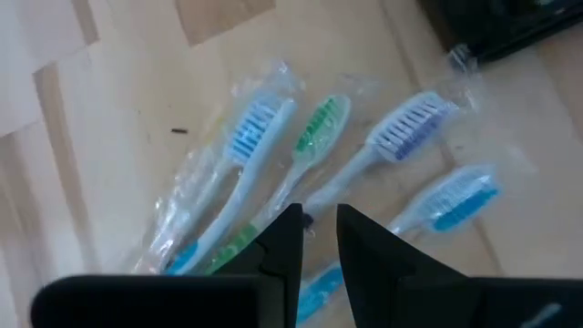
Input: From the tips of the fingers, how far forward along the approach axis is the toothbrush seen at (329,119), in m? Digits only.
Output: 0.027
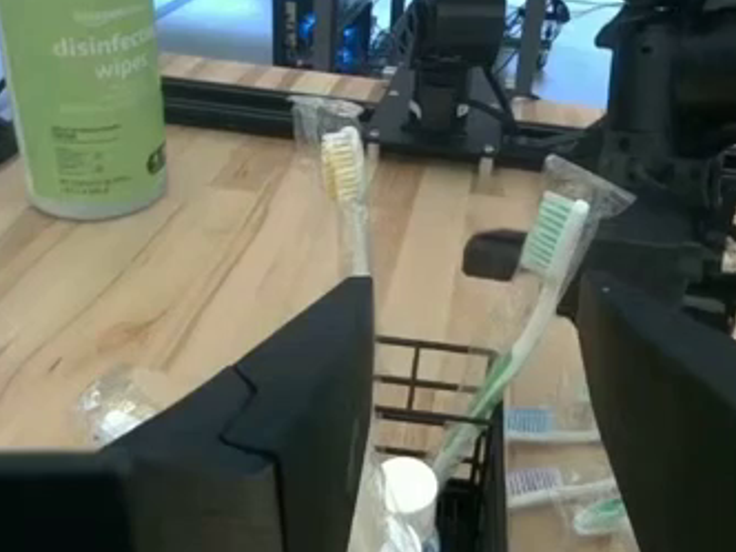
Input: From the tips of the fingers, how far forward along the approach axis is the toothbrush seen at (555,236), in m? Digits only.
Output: 0.120
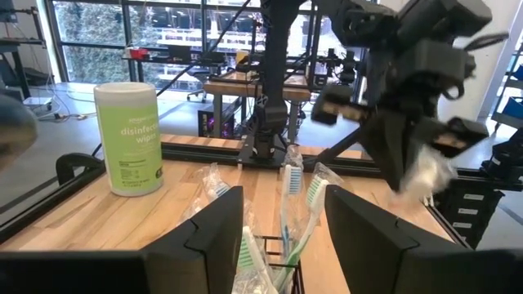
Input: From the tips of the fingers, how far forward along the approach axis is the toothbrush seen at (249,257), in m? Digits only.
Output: 0.105
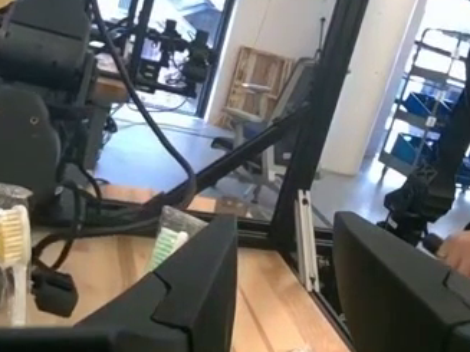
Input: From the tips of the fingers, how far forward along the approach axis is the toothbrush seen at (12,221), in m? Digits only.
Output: 0.114
